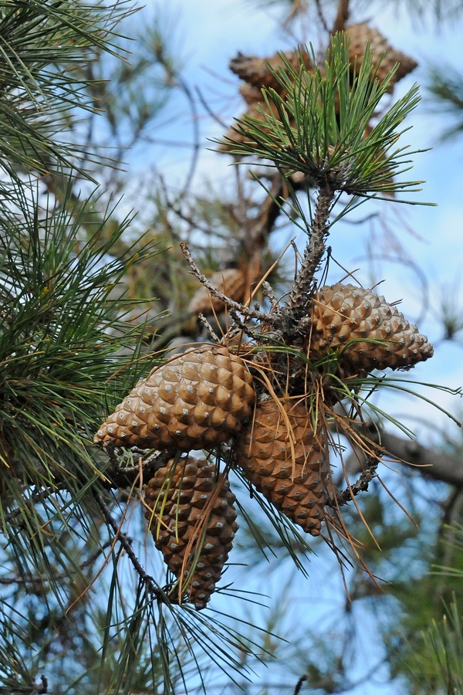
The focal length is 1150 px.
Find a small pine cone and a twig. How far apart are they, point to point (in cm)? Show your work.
Small pine cone: at (184, 404), depth: about 67.1 cm
Twig: at (311, 257), depth: about 69.4 cm
Offset in the image plane: about 11.5 cm
Depth offset = 69.4 - 67.1 = 2.3 cm
Distance = sqrt(offset in the image plane^2 + depth offset^2) = sqrt(11.5^2 + 2.3^2) = 11.7 cm
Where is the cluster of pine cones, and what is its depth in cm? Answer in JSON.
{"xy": [250, 429], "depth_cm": 70.8}
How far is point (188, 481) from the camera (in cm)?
76.7
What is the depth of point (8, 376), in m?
0.809
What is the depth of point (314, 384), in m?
0.711
